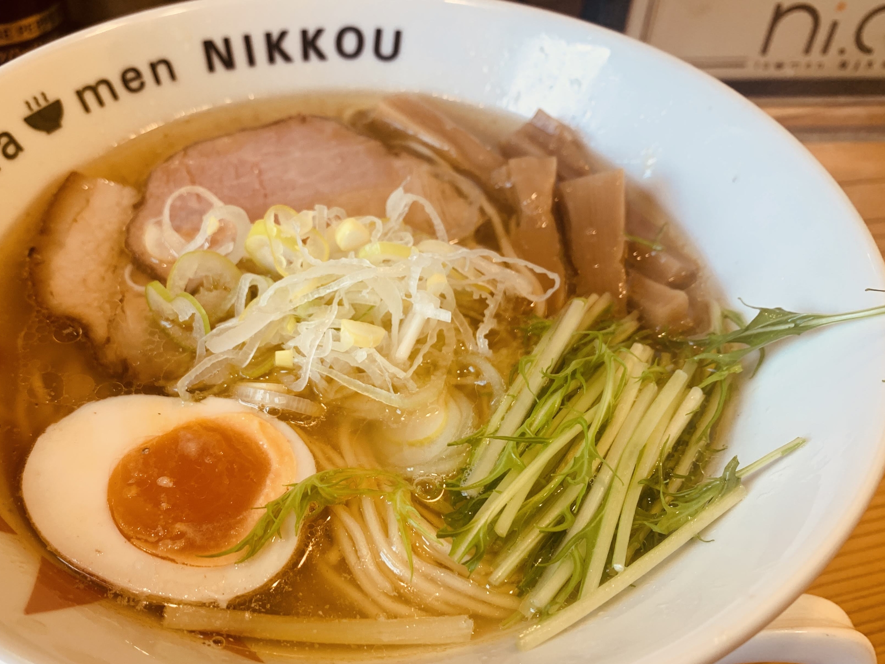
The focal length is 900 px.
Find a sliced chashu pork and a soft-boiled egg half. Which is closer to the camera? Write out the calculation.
Sliced chashu pork: at (293, 181), depth ~ 21.3 cm
Soft-boiled egg half: at (165, 494), depth ~ 15.4 cm
Comparison: 15.4 < 21.3
Answer: soft-boiled egg half
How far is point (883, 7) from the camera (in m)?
0.241
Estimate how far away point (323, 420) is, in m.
0.176
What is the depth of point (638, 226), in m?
0.199
